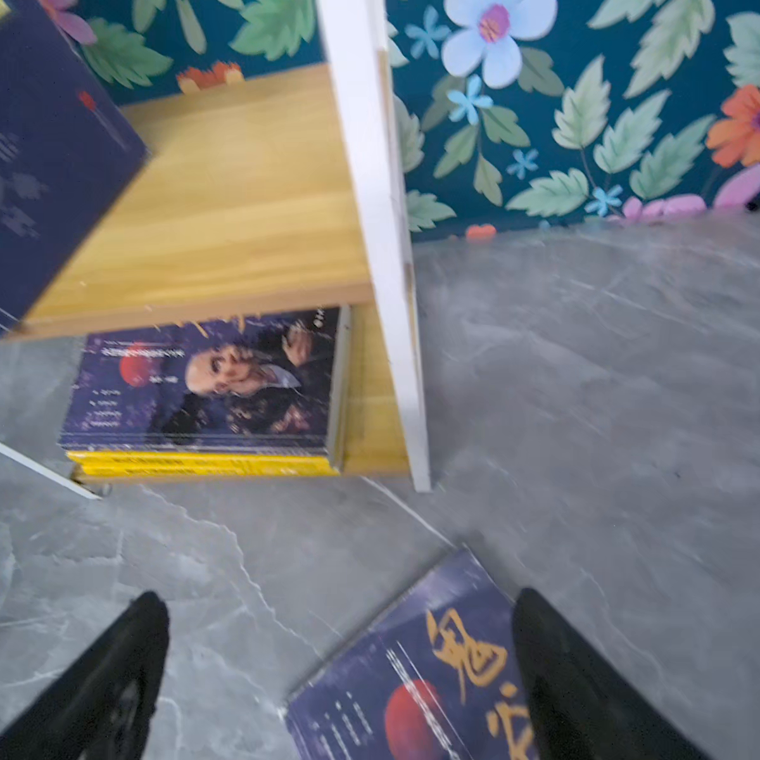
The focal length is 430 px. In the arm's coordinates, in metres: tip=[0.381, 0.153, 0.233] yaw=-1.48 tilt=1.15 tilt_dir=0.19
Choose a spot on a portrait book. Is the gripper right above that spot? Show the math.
Portrait book: at (416, 684)
Spot straight below the gripper: (407, 684)
Offset right in the image ≈ 0.006 m
Offset up in the image ≈ -0.001 m
Image right, in the arm's axes = (cos(yaw), sin(yaw)) = (cos(-1.48), sin(-1.48)) = (0.091, -0.996)
Image up, in the arm's axes = (-sin(yaw), cos(yaw)) = (0.996, 0.091)
Move = offset right · image right + offset up · image up = 0.006 · (0.091, -0.996) + (-0.001) · (0.996, 0.091) = (0.000, -0.006) m
New position = tip + move = (0.381, 0.153) + (0.000, -0.006) = (0.381, 0.147) m
Distance to move = √(0.000² + (-0.006)²) = 0.006 m
Lined up (within 0.02 m)? 0.006 < 0.02, so yes
